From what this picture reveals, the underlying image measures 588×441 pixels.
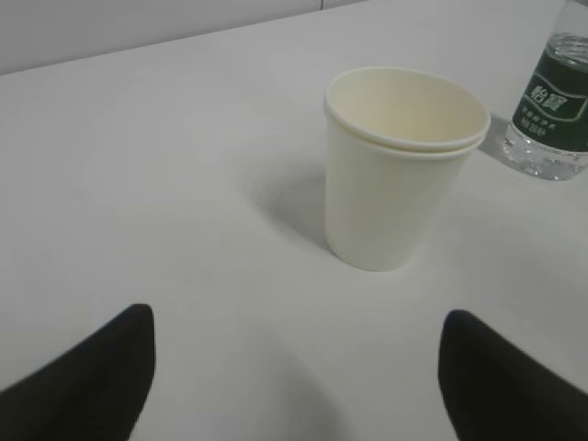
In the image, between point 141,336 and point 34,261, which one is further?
point 34,261

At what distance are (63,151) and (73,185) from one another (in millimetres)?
39

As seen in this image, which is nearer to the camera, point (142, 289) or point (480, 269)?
point (142, 289)

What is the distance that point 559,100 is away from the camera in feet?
0.914

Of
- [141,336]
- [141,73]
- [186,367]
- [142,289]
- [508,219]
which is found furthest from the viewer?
[141,73]

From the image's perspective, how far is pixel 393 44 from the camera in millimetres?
494

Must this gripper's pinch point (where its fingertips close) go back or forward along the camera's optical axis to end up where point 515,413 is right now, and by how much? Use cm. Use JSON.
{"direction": "back", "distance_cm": 3.6}

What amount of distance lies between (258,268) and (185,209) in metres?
0.062

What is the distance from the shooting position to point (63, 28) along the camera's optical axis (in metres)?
0.381

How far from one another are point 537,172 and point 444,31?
0.290 m

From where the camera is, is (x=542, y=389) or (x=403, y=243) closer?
(x=542, y=389)

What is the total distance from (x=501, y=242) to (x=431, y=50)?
29.2cm

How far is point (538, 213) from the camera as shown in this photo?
0.941ft

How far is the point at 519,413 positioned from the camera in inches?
3.26

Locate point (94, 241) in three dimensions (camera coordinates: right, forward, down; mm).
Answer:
(-105, 237, 19)

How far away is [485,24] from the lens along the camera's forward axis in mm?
575

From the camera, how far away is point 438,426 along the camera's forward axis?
17.8 centimetres

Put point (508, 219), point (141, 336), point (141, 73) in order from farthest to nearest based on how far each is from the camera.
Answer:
point (141, 73) > point (508, 219) > point (141, 336)

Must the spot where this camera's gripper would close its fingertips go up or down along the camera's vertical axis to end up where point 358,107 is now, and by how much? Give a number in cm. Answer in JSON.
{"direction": "up", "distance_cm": 8.2}

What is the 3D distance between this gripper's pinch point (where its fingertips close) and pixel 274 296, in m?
0.100

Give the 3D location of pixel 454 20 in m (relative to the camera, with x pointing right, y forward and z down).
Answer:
(0.200, 0.574, -0.232)

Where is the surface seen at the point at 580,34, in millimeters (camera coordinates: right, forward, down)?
(174, 278, -104)

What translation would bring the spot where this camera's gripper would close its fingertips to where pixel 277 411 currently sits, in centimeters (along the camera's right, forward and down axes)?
(-0.9, 5.6, 4.9)

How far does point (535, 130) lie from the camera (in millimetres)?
297

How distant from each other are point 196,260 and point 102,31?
278 mm

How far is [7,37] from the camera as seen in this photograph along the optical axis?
357 mm

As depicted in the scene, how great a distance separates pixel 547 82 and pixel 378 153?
0.169 m
